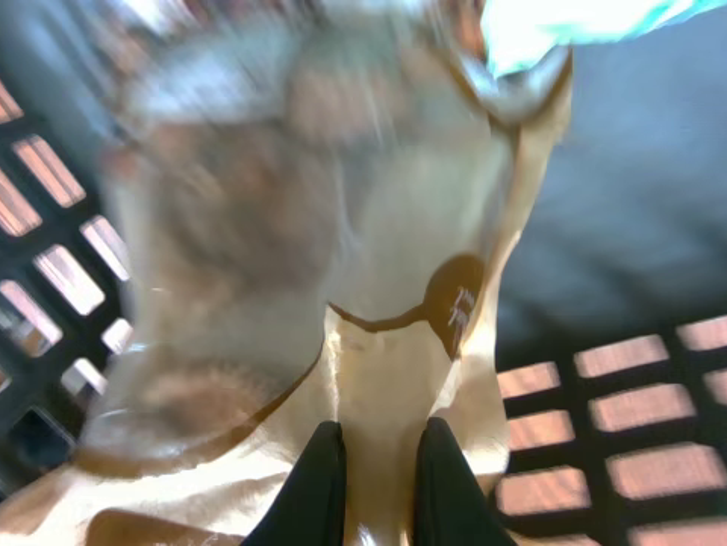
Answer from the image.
Compare point 662,469 with point 535,301: which one is closer to the camera? Tell me briefly. -> Point 662,469.
How far away does point 93,290 sit from the point where this was shot? Tell me briefly. -> Point 93,290 sits about 18 cm away.
Of point 708,103 and point 617,241, which has the smaller depth? Tell me briefly. -> That would be point 708,103.
What is the Euclidean distance between point 535,301 and point 73,137? Tell me briefly. -> It comes to 20 cm.
Distance of point 73,137 from the lens? Tell me briefly. -> Roughly 19 cm.
Please tell me the depth of point 665,354 as seen from the camera. Tell me briefly. -> Approximately 18 cm.
What's the as-the-crow-flies distance from point 617,241 to point 708,103? Tell me briefly. -> My estimate is 5 cm.
